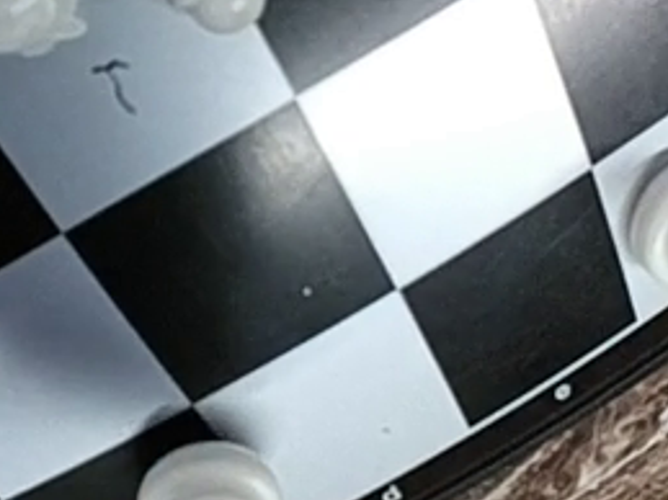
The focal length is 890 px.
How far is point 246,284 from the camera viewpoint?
0.111 m

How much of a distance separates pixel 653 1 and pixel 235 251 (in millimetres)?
64

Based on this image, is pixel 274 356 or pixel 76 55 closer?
pixel 76 55

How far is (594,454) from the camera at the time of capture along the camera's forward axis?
177 millimetres

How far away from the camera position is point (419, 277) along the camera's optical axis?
11.8cm

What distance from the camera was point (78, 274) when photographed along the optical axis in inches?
4.08

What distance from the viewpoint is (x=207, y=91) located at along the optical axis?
0.097m

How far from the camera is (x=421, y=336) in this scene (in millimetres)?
124

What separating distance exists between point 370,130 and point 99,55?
0.110 feet

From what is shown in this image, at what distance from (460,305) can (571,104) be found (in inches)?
1.23

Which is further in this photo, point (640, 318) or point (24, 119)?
point (640, 318)

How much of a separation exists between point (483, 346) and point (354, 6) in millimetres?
55

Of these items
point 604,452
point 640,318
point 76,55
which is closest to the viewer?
point 76,55

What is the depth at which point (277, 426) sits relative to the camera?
12.4 centimetres

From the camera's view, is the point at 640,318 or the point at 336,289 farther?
the point at 640,318

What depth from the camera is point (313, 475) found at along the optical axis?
0.429 feet

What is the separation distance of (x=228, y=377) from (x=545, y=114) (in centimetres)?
5.4

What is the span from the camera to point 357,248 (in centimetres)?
11.3

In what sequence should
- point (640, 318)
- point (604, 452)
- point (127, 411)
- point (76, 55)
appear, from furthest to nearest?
point (604, 452) → point (640, 318) → point (127, 411) → point (76, 55)

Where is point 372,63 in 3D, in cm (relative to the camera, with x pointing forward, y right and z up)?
(10.2, 0.5, 2.2)

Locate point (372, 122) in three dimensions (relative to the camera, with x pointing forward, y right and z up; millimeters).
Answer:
(105, 5, 15)

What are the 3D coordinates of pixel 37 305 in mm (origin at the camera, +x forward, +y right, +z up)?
(104, -36, -7)

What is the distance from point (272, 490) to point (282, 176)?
1.65 inches
